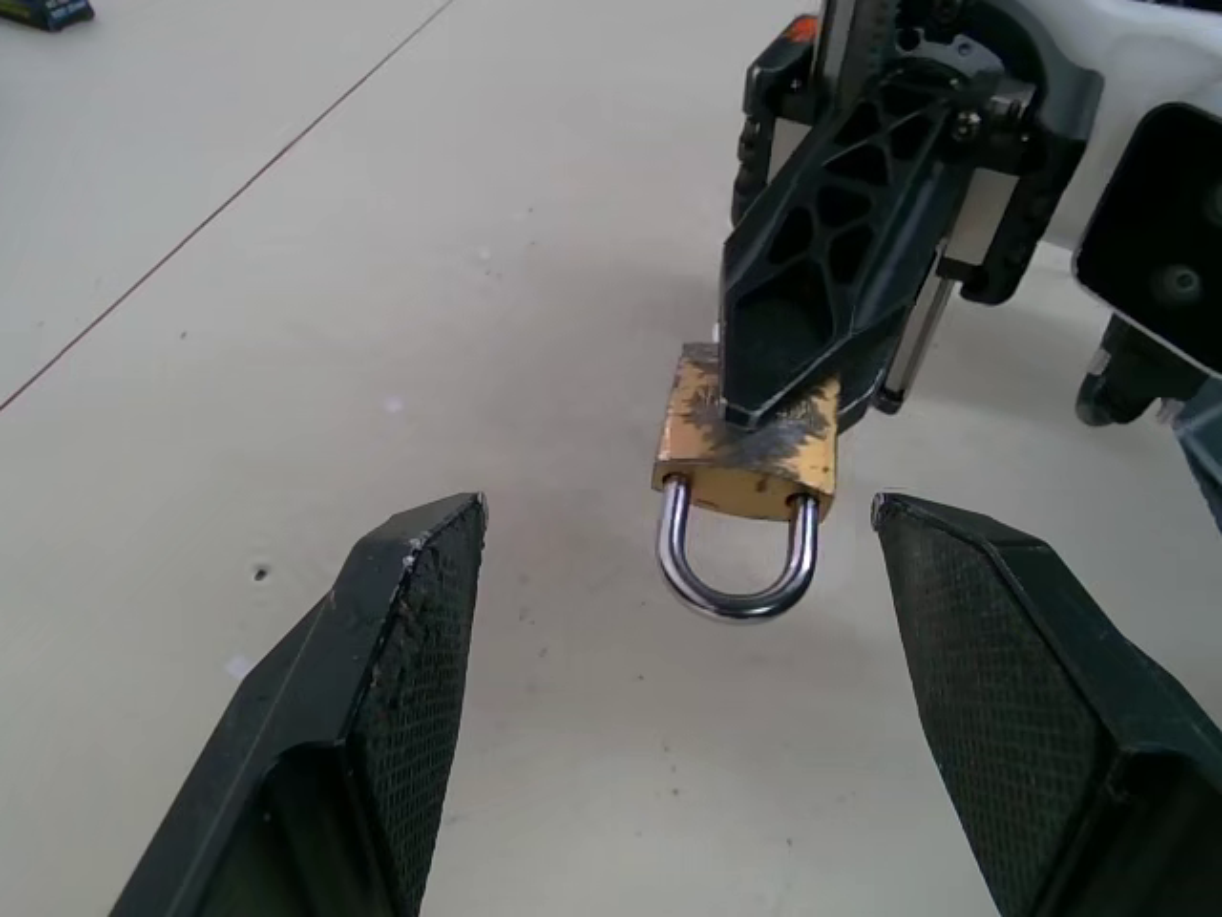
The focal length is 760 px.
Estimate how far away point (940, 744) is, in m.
0.083
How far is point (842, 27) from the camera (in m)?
0.134
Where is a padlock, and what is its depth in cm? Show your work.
Position in the image: (770, 472)
Opposite edges: (654, 468), (829, 507)
Apparent size = √((829 - 654)² + (507 - 468)²) = 179 px
Actual size ≈ 2.5 cm
Distance = focal length × actual size / apparent size = 760 × 2.5 / 179 = 10.6 cm
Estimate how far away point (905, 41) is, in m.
0.142
